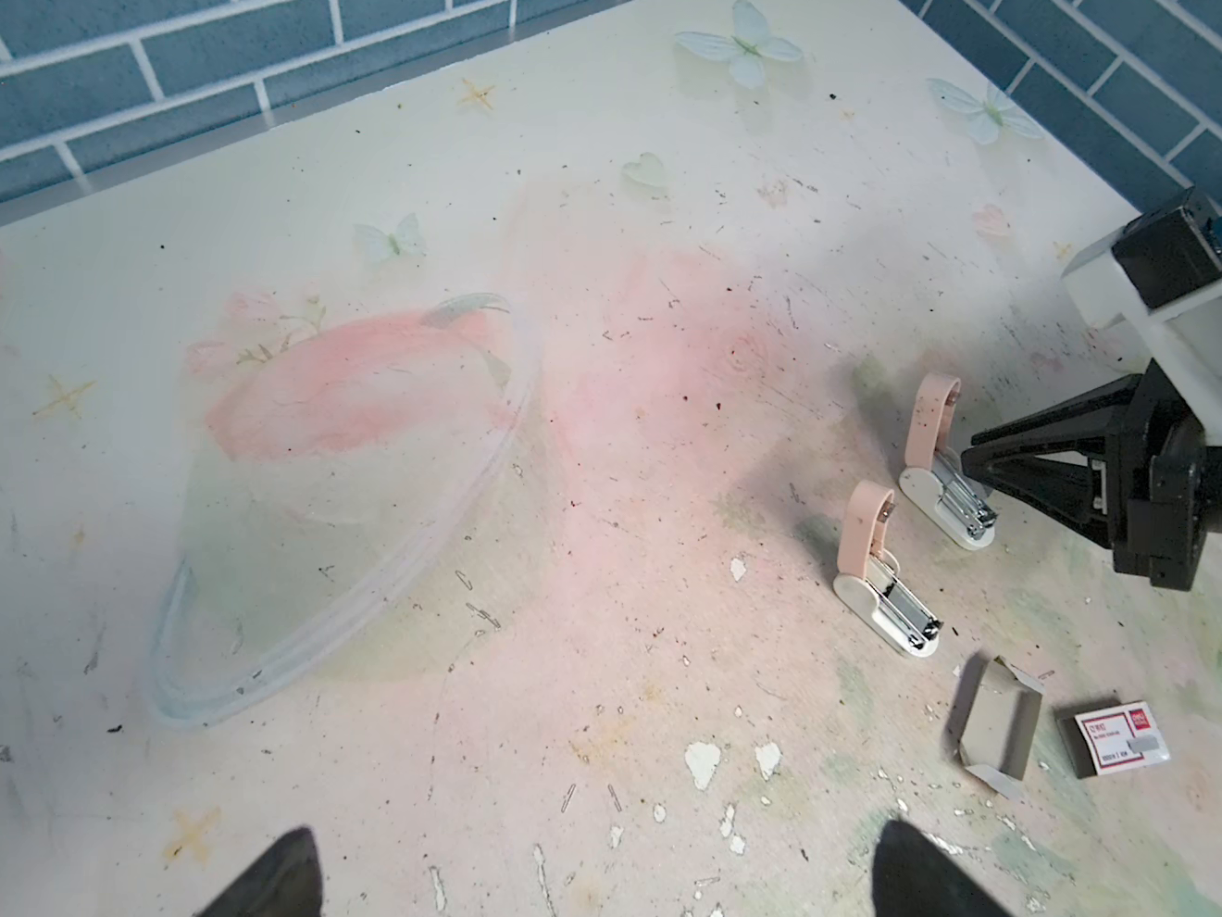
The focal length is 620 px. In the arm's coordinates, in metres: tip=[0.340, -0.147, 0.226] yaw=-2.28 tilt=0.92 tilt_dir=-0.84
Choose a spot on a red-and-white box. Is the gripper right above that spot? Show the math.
Red-and-white box: pixel (1126, 744)
Spot straight below the gripper: (503, 825)
Gap right in the image ~ 0.343 m
Gap up in the image ~ 0.035 m
Image right, in the arm's axes = (cos(yaw), sin(yaw)) = (cos(-2.28), sin(-2.28)) = (-0.651, -0.759)
Image up, in the arm's axes = (-sin(yaw), cos(yaw)) = (0.759, -0.651)
Move = gap right * image right + gap up * image up = 0.343 * (-0.651, -0.759) + 0.035 * (0.759, -0.651) = (-0.197, -0.283) m
New position = tip + move = (0.340, -0.147) + (-0.197, -0.283) = (0.143, -0.430) m
Distance to move = sqrt((-0.197)**2 + (-0.283)**2) = 0.345 m
Lined up (within 0.02 m)? 0.345 >= 0.02, so no
